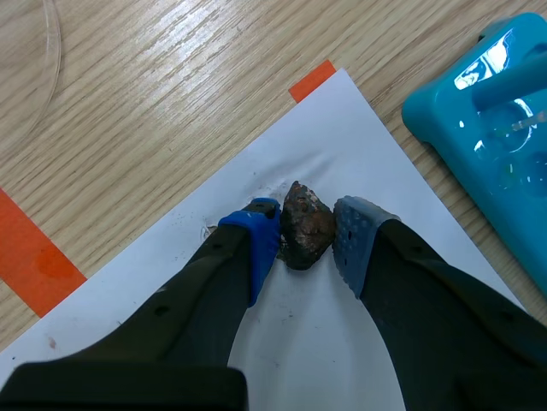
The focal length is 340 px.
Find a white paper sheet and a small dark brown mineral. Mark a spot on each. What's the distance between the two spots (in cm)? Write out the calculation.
White paper sheet: at (342, 343), depth ≈ 12.5 cm
Small dark brown mineral: at (307, 229), depth ≈ 10.4 cm
Gap in the image plane ≈ 4.6 cm
Depth gap = 12.5 − 10.4 = 2.1 cm
Total distance = √(gap in the image plane² + depth gap²) = √(4.6² + 2.1²) = 5.1 cm
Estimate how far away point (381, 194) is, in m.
0.13
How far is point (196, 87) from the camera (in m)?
0.12
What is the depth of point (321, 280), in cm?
12.4
